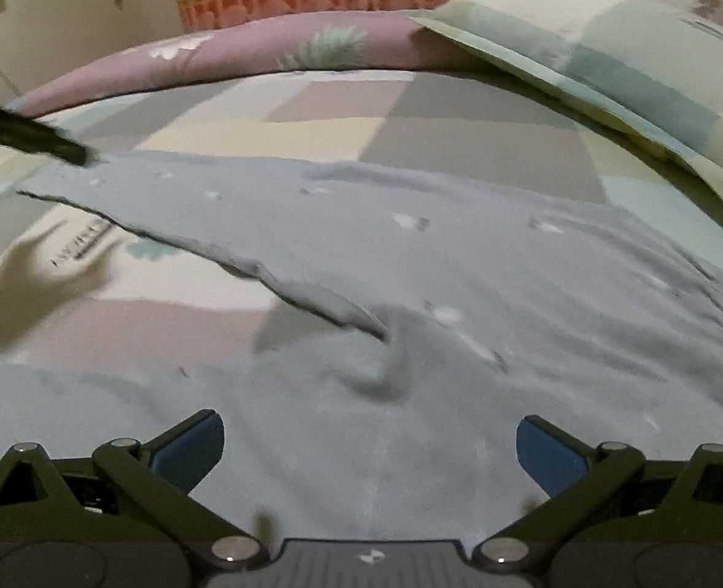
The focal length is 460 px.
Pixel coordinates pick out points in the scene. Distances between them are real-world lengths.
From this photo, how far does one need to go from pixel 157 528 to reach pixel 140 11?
10.026 feet

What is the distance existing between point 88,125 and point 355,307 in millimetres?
820

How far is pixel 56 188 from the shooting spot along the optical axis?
0.496 meters

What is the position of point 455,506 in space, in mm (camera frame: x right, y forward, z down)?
(38, 168, 86)

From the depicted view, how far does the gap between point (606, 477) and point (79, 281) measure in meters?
0.384

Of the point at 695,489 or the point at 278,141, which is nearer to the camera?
the point at 695,489

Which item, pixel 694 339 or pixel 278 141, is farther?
pixel 278 141

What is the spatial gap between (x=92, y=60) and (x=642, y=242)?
8.553 ft

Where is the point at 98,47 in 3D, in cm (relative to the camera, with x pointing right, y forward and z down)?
(-143.7, 193.4, -136.0)

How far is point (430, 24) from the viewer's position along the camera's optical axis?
712 mm

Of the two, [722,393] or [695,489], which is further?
[722,393]

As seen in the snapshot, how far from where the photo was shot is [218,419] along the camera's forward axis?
0.422ft

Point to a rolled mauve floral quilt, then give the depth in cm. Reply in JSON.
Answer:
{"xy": [241, 50], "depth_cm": 84.3}

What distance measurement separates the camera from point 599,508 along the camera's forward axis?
6.2cm

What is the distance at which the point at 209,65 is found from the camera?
0.863 meters

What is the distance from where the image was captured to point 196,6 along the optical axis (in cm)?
216.1

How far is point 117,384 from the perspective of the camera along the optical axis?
0.754ft

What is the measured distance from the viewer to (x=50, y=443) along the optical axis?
0.199 metres
